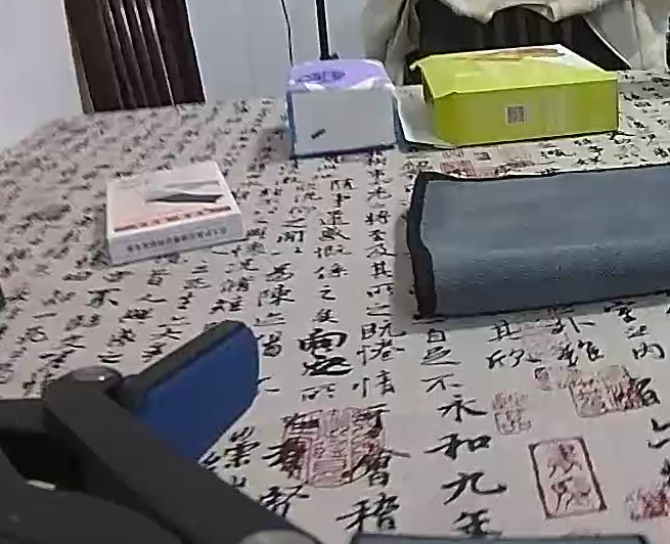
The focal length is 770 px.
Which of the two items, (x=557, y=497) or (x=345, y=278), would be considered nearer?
(x=557, y=497)

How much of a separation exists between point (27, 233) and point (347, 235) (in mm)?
275

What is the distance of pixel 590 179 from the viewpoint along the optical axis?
0.541 meters

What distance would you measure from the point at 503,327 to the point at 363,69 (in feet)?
1.351

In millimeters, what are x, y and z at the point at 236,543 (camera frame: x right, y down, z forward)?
(-10, 25, 68)

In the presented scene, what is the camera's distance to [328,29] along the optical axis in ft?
6.729

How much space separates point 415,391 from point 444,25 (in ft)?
4.449

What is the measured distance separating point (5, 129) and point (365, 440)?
741 millimetres

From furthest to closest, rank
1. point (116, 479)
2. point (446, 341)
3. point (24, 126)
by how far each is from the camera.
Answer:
1. point (24, 126)
2. point (446, 341)
3. point (116, 479)

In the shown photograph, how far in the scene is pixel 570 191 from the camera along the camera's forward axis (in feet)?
1.711

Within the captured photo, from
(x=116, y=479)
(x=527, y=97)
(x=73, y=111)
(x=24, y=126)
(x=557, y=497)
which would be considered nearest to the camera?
(x=116, y=479)

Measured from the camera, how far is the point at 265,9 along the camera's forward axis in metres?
1.957

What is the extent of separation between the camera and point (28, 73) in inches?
36.92

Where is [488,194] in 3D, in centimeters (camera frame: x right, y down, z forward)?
(10.8, -5.4, 53.3)

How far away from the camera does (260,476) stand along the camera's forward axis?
311 mm

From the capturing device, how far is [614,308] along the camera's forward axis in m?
0.388

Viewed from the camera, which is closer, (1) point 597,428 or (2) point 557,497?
(2) point 557,497

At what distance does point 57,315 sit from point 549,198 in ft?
1.111

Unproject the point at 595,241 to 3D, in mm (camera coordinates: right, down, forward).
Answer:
(141, -15, 399)

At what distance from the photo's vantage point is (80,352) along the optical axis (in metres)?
0.415

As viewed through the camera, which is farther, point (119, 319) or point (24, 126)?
point (24, 126)

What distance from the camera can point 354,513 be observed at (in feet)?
0.932

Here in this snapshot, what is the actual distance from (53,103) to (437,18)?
88.3cm
